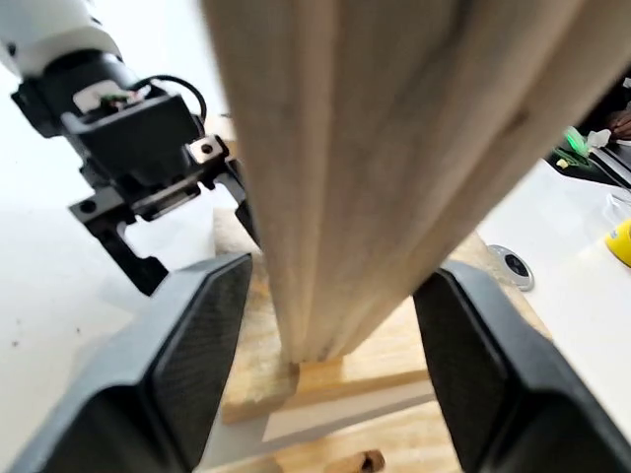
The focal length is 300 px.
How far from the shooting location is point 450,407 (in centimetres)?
6.9

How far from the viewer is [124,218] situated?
0.515ft

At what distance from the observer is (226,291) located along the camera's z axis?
0.078m

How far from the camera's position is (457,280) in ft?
0.227

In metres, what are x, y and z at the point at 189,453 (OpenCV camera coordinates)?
(-0.027, 0.042, 0.061)

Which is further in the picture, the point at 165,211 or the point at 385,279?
the point at 165,211

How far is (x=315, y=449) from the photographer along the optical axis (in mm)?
147

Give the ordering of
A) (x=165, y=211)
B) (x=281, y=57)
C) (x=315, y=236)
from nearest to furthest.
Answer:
(x=281, y=57)
(x=315, y=236)
(x=165, y=211)

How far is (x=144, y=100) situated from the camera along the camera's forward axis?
4.98 inches

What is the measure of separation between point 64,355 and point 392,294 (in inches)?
6.40

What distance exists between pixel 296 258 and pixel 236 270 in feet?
0.079

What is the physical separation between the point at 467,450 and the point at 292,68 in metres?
0.079

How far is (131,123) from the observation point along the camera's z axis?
0.391 ft

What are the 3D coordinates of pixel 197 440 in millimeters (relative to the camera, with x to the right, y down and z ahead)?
(-26, 41, 64)

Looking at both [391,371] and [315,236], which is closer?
[315,236]

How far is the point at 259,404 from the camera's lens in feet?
0.486

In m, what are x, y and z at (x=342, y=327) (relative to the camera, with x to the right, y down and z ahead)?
(0.008, 0.028, 0.108)

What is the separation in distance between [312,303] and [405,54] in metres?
0.064

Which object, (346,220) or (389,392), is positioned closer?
(346,220)

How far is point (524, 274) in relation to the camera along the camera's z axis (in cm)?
28.5

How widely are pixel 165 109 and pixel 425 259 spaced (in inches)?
4.76

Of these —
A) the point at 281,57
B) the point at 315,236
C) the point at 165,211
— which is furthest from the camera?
the point at 165,211
